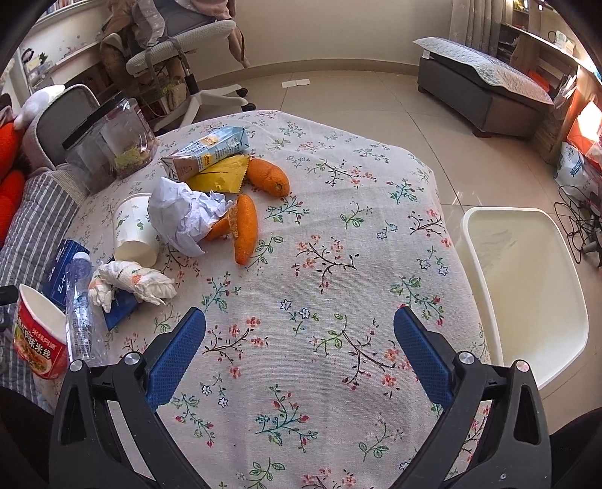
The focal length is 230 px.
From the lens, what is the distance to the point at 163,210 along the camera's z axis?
0.607 ft

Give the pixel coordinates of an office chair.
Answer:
(187, 49)

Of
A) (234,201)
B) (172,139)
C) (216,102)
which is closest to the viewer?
(234,201)

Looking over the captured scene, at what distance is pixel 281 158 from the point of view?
0.986 feet

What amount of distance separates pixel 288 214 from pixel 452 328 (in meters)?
0.19

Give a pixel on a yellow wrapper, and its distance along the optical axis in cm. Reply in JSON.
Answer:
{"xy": [222, 176], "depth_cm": 26.0}

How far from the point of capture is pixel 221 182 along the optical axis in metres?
0.26

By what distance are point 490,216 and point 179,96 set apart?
1.82 meters

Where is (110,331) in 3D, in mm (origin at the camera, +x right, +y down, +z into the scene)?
(-219, 98, 186)

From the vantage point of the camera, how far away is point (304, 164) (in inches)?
11.06

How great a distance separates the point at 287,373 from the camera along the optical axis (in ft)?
0.50

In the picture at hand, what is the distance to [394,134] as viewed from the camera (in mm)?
752

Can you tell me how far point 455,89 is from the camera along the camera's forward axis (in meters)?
0.72

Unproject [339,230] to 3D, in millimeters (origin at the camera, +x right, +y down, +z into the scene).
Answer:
(35, -15, 213)

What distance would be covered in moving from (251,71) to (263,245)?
5.599ft

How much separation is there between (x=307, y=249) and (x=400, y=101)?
1131 millimetres

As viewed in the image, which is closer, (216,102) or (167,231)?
(167,231)

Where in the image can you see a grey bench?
(485, 87)

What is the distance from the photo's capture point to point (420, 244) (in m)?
0.19

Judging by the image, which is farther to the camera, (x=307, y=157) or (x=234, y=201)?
(x=307, y=157)

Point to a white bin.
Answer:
(527, 285)

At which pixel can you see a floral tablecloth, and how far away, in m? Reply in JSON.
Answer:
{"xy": [338, 263], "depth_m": 0.194}
